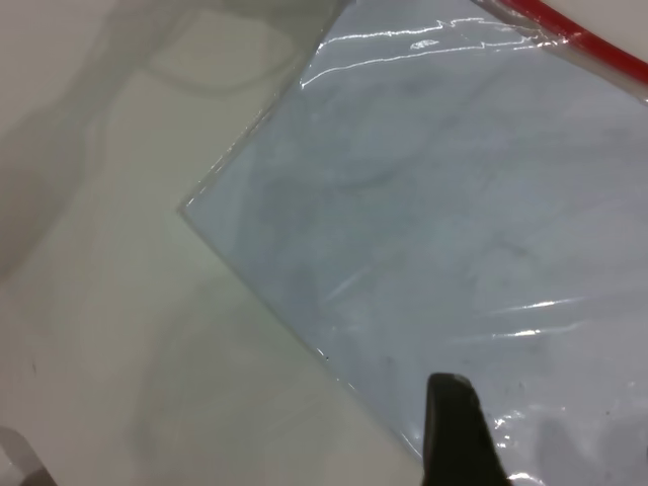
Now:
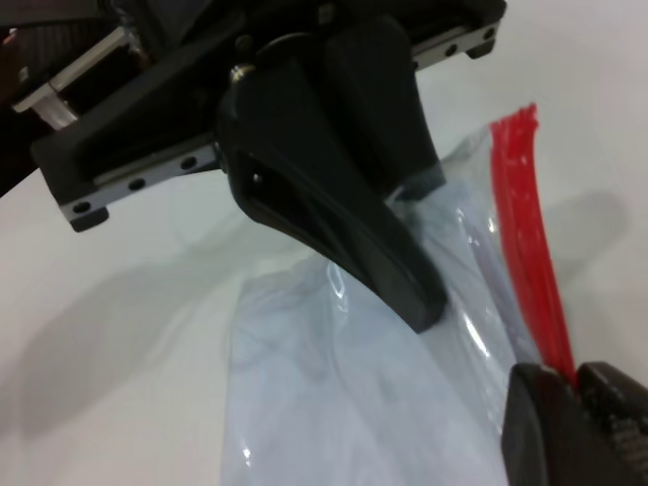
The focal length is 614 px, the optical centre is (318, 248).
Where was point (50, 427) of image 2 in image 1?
[82, 271]
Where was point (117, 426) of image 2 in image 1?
[150, 244]
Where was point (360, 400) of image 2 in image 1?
[352, 150]
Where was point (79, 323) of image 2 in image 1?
[65, 188]
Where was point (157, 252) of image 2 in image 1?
[116, 109]
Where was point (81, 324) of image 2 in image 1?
[68, 188]
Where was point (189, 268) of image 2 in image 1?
[157, 111]
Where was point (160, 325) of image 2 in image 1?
[151, 162]
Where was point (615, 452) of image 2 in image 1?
on the gripper
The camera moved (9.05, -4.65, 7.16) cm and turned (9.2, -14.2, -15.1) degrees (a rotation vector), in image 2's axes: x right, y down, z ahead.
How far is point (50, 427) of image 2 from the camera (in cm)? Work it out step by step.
In image 1: (82, 271)
Lens distortion: small
Corrected for the turn = (82, 271) rotated by (-9.2, 14.2, 15.1) degrees = (231, 326)
Parallax in x = 231 - 50 = 181 px
Pixels from centre = 231 - 318 = -87 px
Depth = (focal length × move right - pixels from centre × move ahead) / parallax = (614 × 9.05 - (-87) × 7.16) / 181 = (5556.7 - (-622.92)) / 181 = 6179.62 / 181 = 34.1 cm
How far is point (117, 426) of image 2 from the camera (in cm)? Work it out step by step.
In image 1: (150, 244)
Lens distortion: small
Corrected for the turn = (150, 244) rotated by (-9.2, 14.2, 15.1) degrees = (298, 318)
Parallax in x = 298 - 117 = 181 px
Pixels from centre = 298 - 318 = -20 px
Depth = (focal length × move right - pixels from centre × move ahead) / parallax = (614 × 9.05 - (-20) × 7.16) / 181 = (5556.7 - (-143.2)) / 181 = 5699.9 / 181 = 31.5 cm
